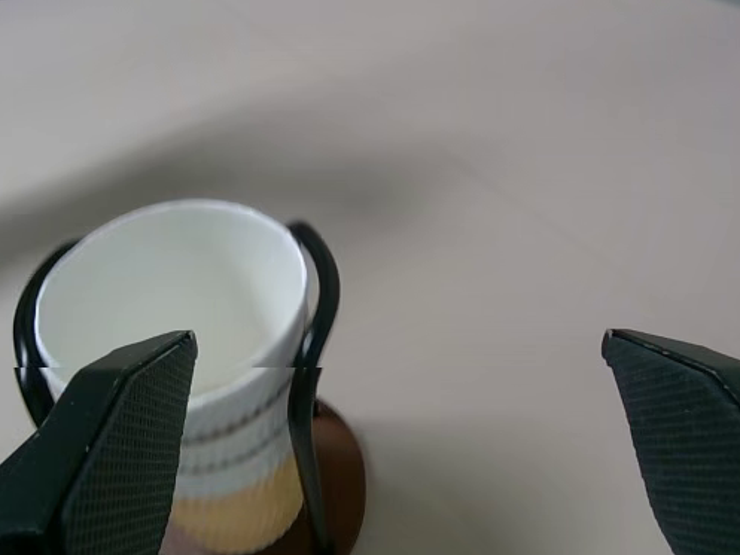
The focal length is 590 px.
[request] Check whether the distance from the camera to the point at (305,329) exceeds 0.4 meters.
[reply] No
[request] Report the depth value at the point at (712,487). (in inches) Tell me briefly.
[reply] Seen from the camera, the point at (712,487) lies at a depth of 3.0 inches.
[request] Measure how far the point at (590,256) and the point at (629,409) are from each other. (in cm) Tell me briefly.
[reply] The 3D distance between the point at (590,256) and the point at (629,409) comes to 25.8 centimeters.
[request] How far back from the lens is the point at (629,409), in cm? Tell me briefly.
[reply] The z-distance from the camera to the point at (629,409) is 9.8 centimeters.
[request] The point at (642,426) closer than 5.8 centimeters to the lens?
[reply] No
